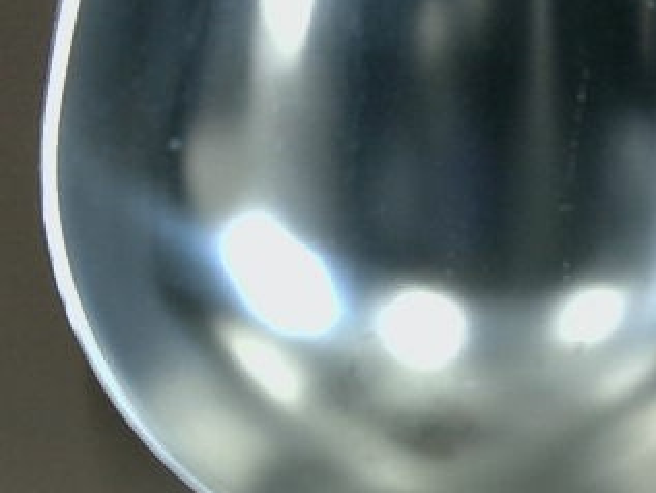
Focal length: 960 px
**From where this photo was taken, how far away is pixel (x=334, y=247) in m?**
About 0.140 meters.

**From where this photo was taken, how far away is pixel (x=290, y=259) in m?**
About 0.139 meters.

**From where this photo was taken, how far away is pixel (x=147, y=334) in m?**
About 0.131 meters.

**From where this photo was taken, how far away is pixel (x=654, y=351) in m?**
About 0.134 meters.

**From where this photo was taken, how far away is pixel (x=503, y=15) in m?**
About 0.140 meters.

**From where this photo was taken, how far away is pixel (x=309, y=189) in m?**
About 0.140 meters.

